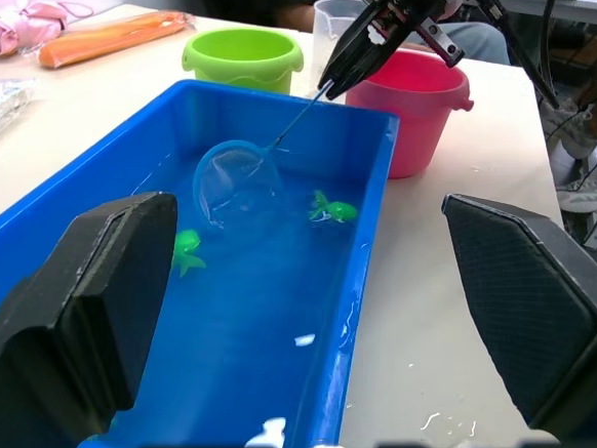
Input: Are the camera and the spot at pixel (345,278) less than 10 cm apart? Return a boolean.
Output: False
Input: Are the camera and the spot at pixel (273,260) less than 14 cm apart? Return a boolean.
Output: False
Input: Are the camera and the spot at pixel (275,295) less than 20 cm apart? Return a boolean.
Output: False
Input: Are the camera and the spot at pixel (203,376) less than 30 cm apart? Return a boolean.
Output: True
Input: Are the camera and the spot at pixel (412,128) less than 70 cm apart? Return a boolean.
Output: True
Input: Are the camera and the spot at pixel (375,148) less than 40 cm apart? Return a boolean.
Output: True
